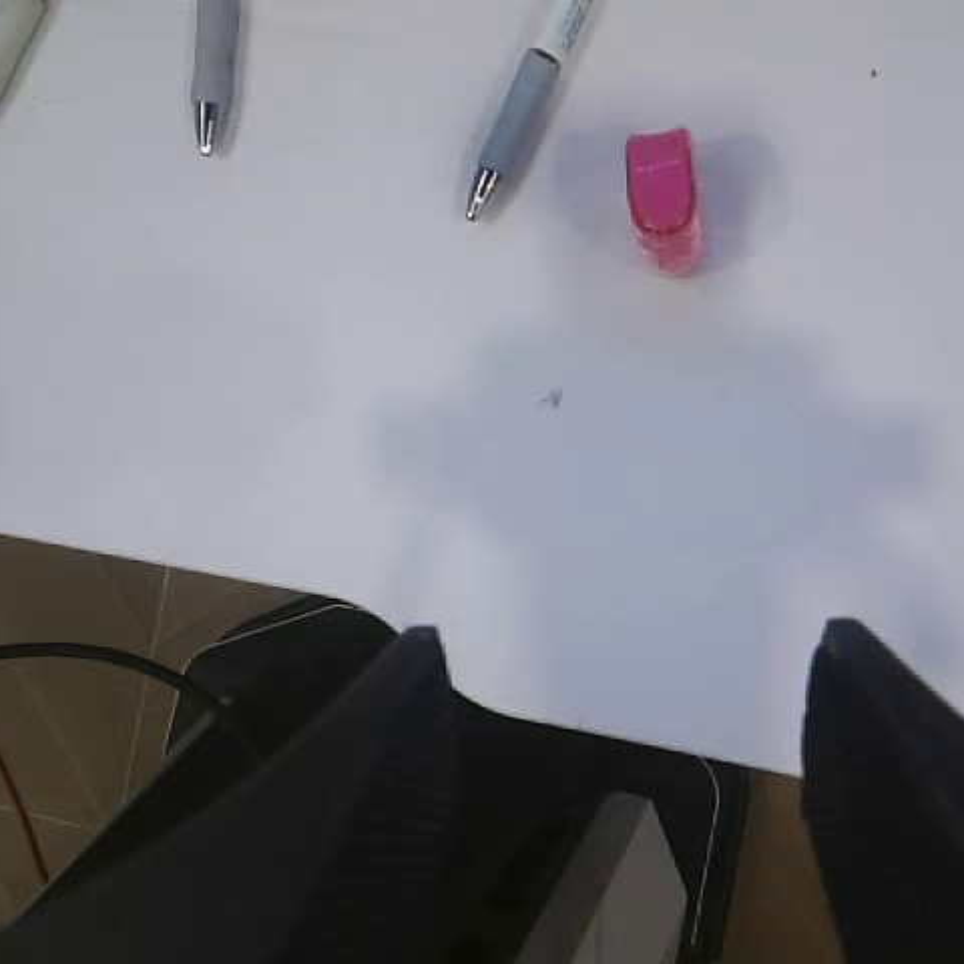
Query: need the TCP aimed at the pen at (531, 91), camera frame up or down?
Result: up
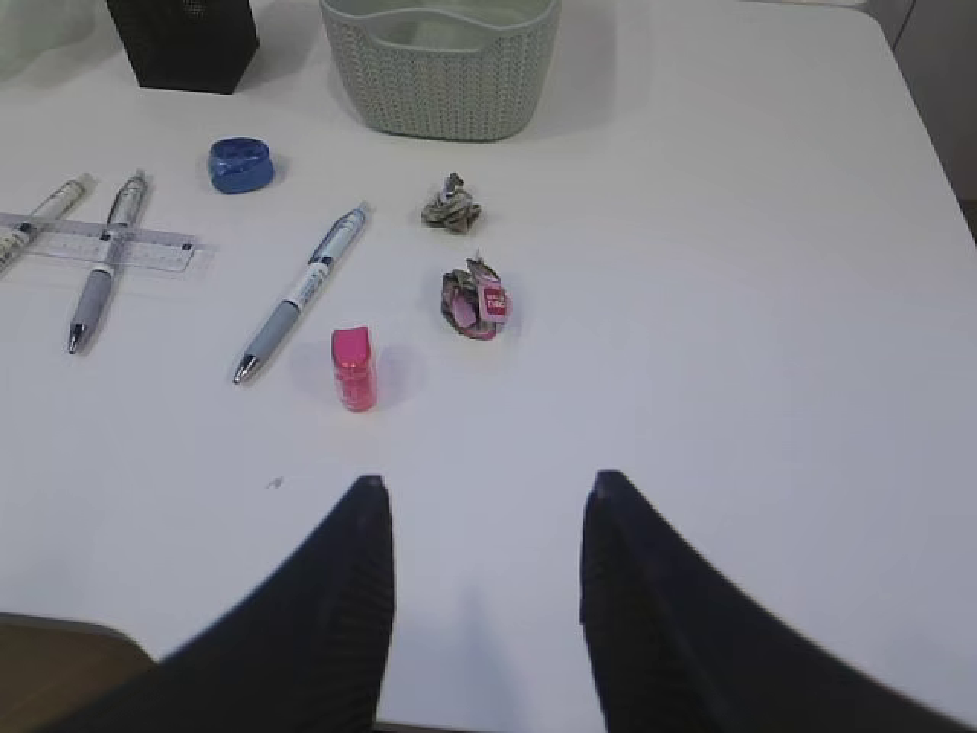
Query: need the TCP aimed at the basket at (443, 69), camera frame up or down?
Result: up
